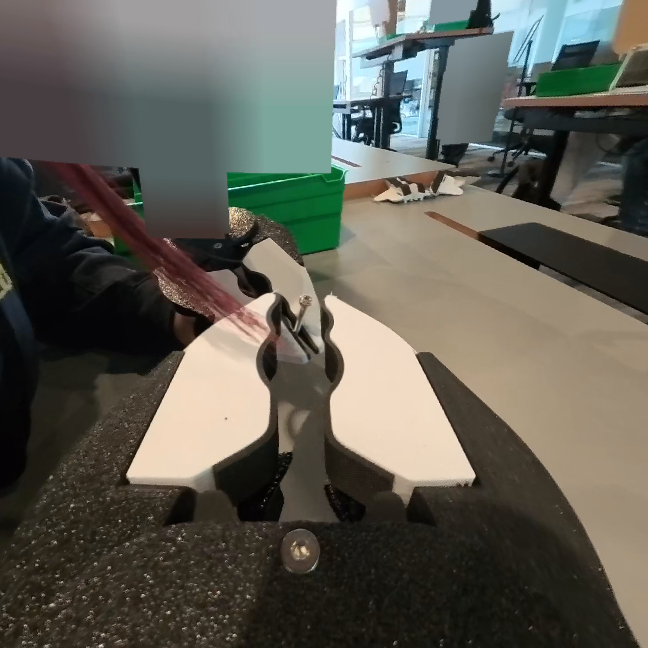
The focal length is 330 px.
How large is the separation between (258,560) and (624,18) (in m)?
2.233

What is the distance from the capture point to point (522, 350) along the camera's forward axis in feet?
0.923

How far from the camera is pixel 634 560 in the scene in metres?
0.160

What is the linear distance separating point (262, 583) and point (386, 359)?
61 millimetres

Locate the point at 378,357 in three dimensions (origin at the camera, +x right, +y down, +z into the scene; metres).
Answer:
(0.015, 0.009, 0.094)

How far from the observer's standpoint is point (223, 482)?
63 mm

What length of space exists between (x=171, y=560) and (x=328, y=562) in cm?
2.2

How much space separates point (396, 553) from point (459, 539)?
10 millimetres

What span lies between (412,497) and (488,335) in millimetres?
270

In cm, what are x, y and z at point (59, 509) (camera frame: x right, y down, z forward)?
(-4.6, 3.2, 5.4)

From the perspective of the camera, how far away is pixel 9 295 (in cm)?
21.1

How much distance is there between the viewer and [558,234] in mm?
475

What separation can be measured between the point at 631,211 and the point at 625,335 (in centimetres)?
209.7

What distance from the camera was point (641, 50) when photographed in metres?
1.426

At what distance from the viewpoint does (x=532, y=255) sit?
42.5 cm

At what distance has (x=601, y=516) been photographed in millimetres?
176

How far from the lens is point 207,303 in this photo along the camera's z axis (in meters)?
0.113

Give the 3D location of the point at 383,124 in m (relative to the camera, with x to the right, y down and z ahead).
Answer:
(0.673, -2.325, 3.910)
